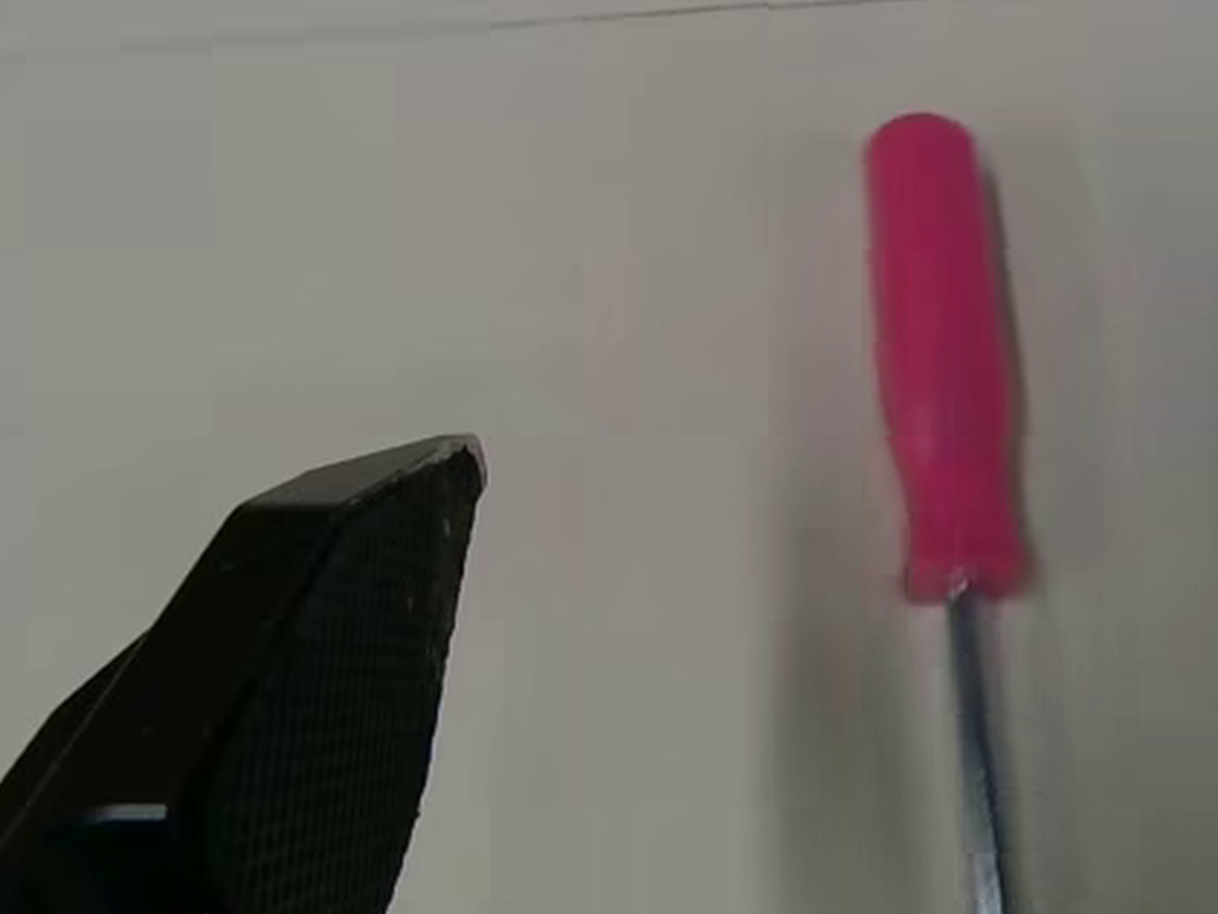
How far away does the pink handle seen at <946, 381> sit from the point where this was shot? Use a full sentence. The pink handle seen at <946, 381> is at a depth of 18.9 cm.
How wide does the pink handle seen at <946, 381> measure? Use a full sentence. The true width of the pink handle seen at <946, 381> is 2.1 cm.
